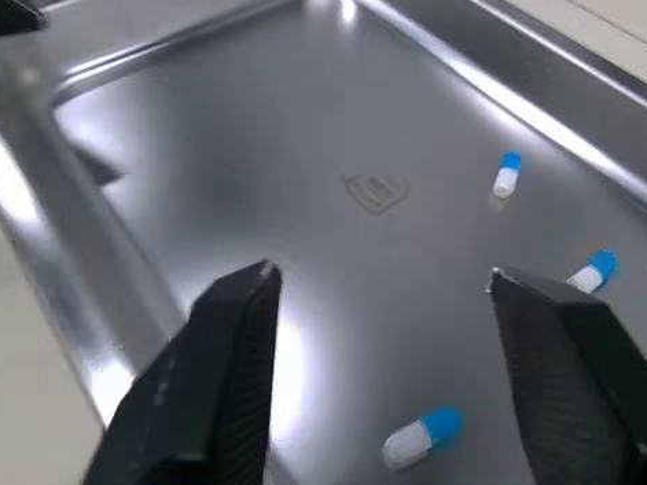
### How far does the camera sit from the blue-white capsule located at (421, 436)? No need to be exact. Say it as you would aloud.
Fourteen centimetres.

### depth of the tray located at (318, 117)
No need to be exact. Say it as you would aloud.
Twenty-three centimetres.

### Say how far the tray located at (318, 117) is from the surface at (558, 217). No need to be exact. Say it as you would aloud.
Ten centimetres.

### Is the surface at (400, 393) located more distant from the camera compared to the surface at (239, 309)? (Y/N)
Y.

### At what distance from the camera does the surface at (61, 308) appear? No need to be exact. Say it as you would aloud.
Fourteen centimetres.

